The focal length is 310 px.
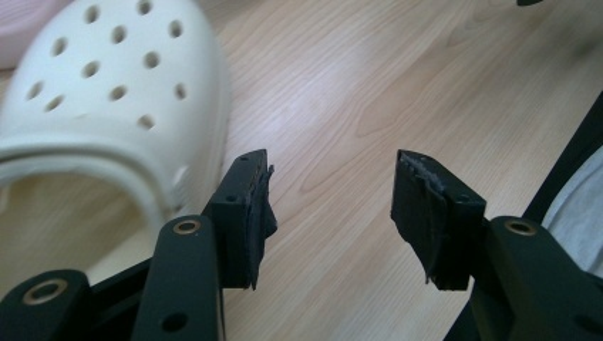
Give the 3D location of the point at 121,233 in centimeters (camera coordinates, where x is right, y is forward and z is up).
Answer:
(-10.3, 17.6, -3.6)

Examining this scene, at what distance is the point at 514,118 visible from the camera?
0.25 m

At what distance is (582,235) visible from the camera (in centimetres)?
22.3

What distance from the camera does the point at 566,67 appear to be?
28.3 centimetres

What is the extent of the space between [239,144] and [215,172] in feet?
0.09

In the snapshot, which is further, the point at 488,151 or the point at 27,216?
the point at 488,151

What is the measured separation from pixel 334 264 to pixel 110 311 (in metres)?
0.14

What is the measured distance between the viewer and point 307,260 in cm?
18.9

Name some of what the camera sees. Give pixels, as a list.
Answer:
- clog (107,91)

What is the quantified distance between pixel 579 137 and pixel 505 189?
0.10 meters

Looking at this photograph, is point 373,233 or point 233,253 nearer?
point 233,253

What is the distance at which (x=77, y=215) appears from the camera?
17.5cm

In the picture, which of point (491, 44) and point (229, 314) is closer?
point (229, 314)

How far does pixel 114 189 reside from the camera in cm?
18.3

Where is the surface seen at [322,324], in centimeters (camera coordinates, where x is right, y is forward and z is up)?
(1.2, 17.9, -9.0)

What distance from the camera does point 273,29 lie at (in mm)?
240

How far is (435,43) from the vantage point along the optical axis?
26.4 cm

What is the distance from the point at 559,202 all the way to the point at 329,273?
18.7cm
